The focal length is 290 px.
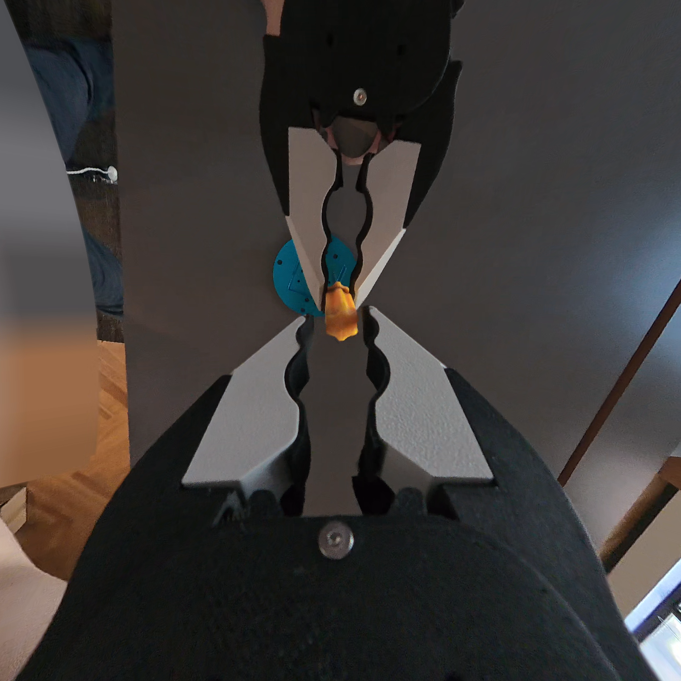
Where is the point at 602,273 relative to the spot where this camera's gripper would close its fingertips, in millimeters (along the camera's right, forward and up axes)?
(290, 162, 61)

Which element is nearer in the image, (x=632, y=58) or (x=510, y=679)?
(x=510, y=679)

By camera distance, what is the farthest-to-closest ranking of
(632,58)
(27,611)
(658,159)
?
(658,159) > (632,58) > (27,611)

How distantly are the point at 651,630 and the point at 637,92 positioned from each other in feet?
14.642

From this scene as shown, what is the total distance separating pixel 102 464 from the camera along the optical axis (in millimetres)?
1685

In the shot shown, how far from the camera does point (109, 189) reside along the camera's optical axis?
115.9cm

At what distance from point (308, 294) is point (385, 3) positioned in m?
0.194

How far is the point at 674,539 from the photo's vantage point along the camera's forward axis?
2.298 meters

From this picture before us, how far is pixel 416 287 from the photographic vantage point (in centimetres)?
29.4

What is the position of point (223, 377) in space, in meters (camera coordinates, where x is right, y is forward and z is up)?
(-0.038, 0.093, -0.012)

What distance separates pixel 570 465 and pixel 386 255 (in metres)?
0.473

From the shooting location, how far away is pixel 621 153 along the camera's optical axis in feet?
0.887

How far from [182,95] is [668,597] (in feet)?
14.657

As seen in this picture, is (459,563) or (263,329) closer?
(459,563)

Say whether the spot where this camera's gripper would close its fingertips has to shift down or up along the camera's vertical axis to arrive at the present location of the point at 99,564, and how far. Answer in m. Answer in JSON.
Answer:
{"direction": "down", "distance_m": 0.053}

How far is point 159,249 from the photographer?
0.820 feet

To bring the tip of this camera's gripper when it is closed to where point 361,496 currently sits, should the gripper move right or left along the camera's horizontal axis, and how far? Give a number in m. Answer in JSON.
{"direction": "right", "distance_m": 0.031}

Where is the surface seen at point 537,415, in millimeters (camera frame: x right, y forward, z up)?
(263, 382, -100)

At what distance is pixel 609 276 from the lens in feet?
1.044

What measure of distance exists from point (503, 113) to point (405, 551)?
0.331 meters

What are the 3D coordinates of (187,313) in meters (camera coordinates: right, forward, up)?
(-0.146, 0.274, 0.026)

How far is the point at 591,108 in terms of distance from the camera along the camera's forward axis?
25.3 centimetres

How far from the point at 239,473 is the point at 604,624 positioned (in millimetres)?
68

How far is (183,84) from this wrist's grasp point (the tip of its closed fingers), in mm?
218

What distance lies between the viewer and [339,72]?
124mm

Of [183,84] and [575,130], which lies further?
[575,130]

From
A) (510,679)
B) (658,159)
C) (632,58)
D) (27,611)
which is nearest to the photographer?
(510,679)
